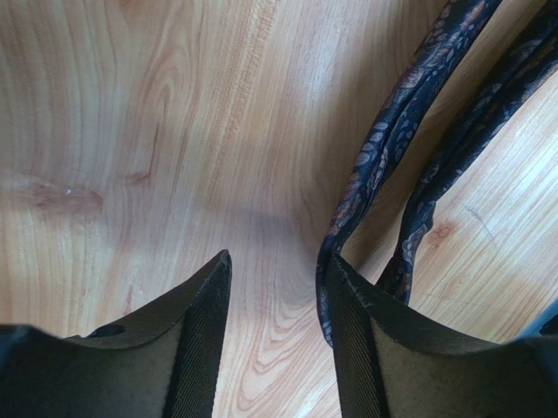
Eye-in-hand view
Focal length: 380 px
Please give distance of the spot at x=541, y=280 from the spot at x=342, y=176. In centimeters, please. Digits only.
15.9
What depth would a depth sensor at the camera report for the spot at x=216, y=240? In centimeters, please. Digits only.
16.5
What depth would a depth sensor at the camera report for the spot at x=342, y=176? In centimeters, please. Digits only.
15.7
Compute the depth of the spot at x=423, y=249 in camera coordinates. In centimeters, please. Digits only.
19.1
